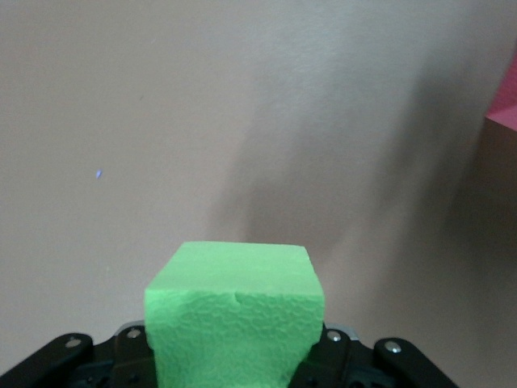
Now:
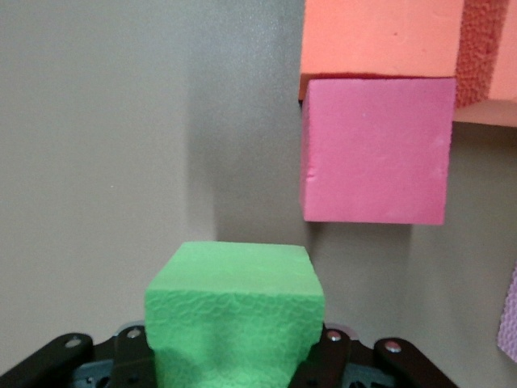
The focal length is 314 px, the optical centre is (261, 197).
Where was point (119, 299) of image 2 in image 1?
[296, 137]
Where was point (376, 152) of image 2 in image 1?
out of view
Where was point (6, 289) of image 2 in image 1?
[195, 88]
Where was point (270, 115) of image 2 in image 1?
[491, 42]
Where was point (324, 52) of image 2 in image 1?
out of view
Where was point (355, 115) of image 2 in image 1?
out of view
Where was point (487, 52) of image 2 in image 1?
out of view
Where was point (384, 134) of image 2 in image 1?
out of view
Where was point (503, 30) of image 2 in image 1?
out of view
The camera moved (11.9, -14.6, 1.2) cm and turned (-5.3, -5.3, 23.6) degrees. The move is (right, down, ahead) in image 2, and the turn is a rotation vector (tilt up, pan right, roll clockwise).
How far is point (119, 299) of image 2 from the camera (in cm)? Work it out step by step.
Match in image 1: (296, 137)
Lens distortion: small
Corrected for the turn = (296, 137) rotated by (5.3, 5.3, -23.6) degrees = (292, 91)
Parallax in y = 91 - 299 = -208 px
Pixels from centre = 91 - 197 = -106 px
Depth = (focal length * move down - pixels from centre * move ahead) / parallax = (314 * (-14.6) - (-106) * 1.2) / (-208) = (-4584.4 - (-127.2)) / (-208) = -4457.2 / (-208) = 21.4 cm
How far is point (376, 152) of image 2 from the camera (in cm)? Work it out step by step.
Match in image 1: out of view, so can't triangulate
Depth ~ 13.0 cm
